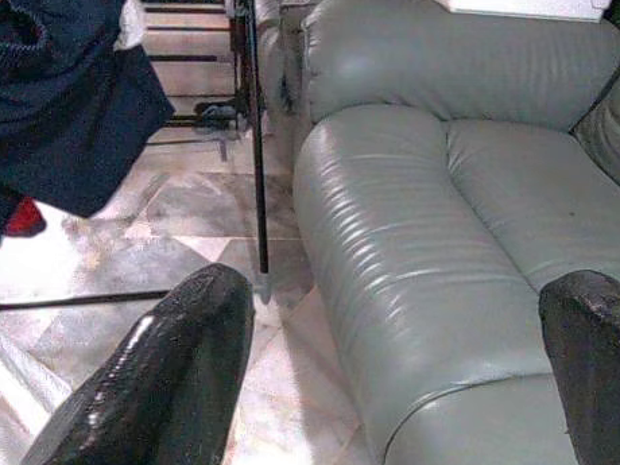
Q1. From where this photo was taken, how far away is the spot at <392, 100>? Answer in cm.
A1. Approximately 88.6 cm.

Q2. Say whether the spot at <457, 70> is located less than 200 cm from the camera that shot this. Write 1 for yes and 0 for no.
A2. 1

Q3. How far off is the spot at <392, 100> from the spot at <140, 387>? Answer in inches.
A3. It's about 34.2 in.

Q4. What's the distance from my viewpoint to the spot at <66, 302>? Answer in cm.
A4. Approximately 113.2 cm.

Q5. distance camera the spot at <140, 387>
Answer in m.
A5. Roughly 0.064 m from the viewpoint.

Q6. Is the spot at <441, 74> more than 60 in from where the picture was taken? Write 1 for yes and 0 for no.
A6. 0

